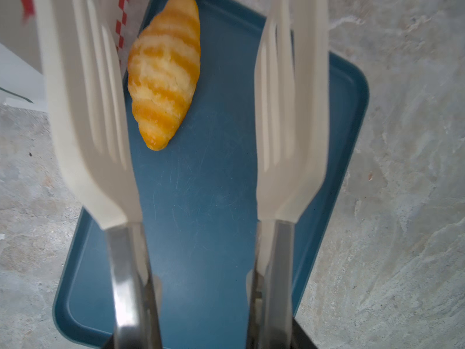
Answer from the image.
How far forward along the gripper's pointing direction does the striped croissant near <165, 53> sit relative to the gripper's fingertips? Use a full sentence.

Depth-wise, along the approach, the striped croissant near <165, 53> lies in front of the fingers by 135 millimetres.

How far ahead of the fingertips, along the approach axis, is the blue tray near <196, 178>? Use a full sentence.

The forward offset of the blue tray near <196, 178> from the gripper's fingertips along the gripper's axis is 142 millimetres.

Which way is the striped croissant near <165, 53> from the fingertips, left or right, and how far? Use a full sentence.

Lining my fingers up with the striped croissant near <165, 53> takes a sideways move of 31 millimetres left.

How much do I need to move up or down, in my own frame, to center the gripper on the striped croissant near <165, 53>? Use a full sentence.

To bring the jaws onto the striped croissant near <165, 53> vertically in the wrist view, the gripper should travel 108 millimetres up.

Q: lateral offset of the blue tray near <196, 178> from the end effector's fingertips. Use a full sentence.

To line the gripper up with the blue tray near <196, 178>, it needs to move 7 millimetres left.

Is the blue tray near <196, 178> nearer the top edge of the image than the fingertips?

Yes.

